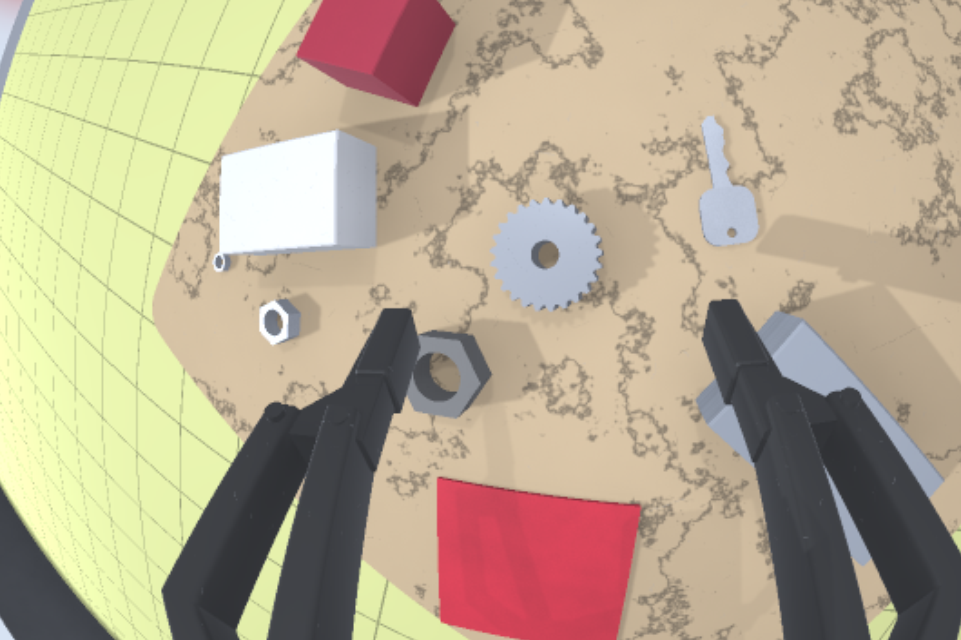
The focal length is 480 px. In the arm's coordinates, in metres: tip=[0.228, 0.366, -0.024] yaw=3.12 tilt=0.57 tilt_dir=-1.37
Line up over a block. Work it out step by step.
Block: pixel (298, 196)
Where the gripper would land: (585, 302)
Offset right in the image: about -0.111 m
Offset up in the image: about 0.047 m
Image right, in the arm's axes = (cos(yaw), sin(yaw)) = (cos(3.12), sin(3.12)) = (-1.000, 0.022)
Image up, in the arm's axes = (-sin(yaw), cos(yaw)) = (-0.022, -1.000)
Move = offset right * image right + offset up * image up = -0.111 * (-1.000, 0.022) + 0.047 * (-0.022, -1.000) = (0.110, -0.049) m
New position = tip + move = (0.228, 0.366) + (0.110, -0.049) = (0.338, 0.317) m
Length of the move = sqrt(0.110^2 + (-0.049)^2) = 0.120 m
Already lined up (within 0.02 m)? 0.120 >= 0.02, so no
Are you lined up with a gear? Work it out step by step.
Gear: pixel (524, 254)
Where the gripper would land: (585, 302)
Offset right in the image: about -0.021 m
Offset up in the image: about 0.020 m
Image right, in the arm's axes = (cos(yaw), sin(yaw)) = (cos(3.12), sin(3.12)) = (-1.000, 0.022)
Image up, in the arm's axes = (-sin(yaw), cos(yaw)) = (-0.022, -1.000)
Move = offset right * image right + offset up * image up = -0.021 * (-1.000, 0.022) + 0.020 * (-0.022, -1.000) = (0.021, -0.020) m
New position = tip + move = (0.228, 0.366) + (0.021, -0.020) = (0.249, 0.346) m
Length of the move = sqrt(0.021^2 + (-0.020)^2) = 0.029 m
Lined up (within 0.02 m)? 0.029 >= 0.02, so no
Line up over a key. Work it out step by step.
Key: pixel (724, 196)
Where the gripper would land: (585, 302)
Offset right in the image: about 0.056 m
Offset up in the image: about 0.041 m
Image right, in the arm's axes = (cos(yaw), sin(yaw)) = (cos(3.12), sin(3.12)) = (-1.000, 0.022)
Image up, in the arm's axes = (-sin(yaw), cos(yaw)) = (-0.022, -1.000)
Move = offset right * image right + offset up * image up = 0.056 * (-1.000, 0.022) + 0.041 * (-0.022, -1.000) = (-0.057, -0.040) m
New position = tip + move = (0.228, 0.366) + (-0.057, -0.040) = (0.171, 0.326) m
Length of the move = sqrt((-0.057)^2 + (-0.040)^2) = 0.070 m
Already lined up (within 0.02 m)? 0.070 >= 0.02, so no
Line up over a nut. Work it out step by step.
Nut: pixel (468, 365)
Where the gripper would land: (585, 302)
Offset right in the image: about -0.045 m
Offset up in the image: about -0.022 m
Image right, in the arm's axes = (cos(yaw), sin(yaw)) = (cos(3.12), sin(3.12)) = (-1.000, 0.022)
Image up, in the arm's axes = (-sin(yaw), cos(yaw)) = (-0.022, -1.000)
Move = offset right * image right + offset up * image up = -0.045 * (-1.000, 0.022) + (-0.022) * (-0.022, -1.000) = (0.045, 0.021) m
New position = tip + move = (0.228, 0.366) + (0.045, 0.021) = (0.273, 0.387) m
Length of the move = sqrt(0.045^2 + 0.021^2) = 0.050 m
Already lined up (within 0.02 m)? 0.050 >= 0.02, so no
